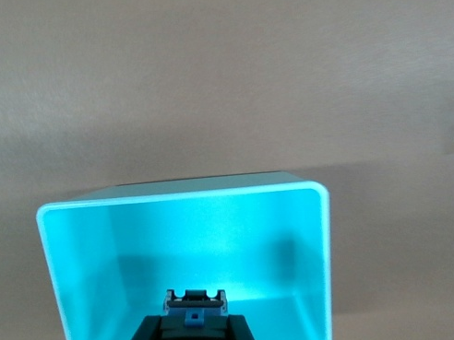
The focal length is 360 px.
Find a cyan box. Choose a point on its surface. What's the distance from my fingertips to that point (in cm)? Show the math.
Where the fingertips would meet: pixel (195, 335), depth ≈ 16.4 cm
Cyan box: pixel (246, 235), depth ≈ 24.5 cm
Ahead = object depth - fingertip depth = 24.5 - 16.4 = 8.1 cm
Right of the fingertips ≈ 3.0 cm
Down from the fingertips ≈ -3.8 cm
Straight-line distance = sqrt(ahead^2 + right^2 + down^2) = sqrt(8.1^2 + 3.0^2 + (-3.8)^2) = 9.4 cm
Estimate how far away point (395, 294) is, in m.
0.251
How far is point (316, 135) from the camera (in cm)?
22.7
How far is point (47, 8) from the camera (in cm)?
21.6
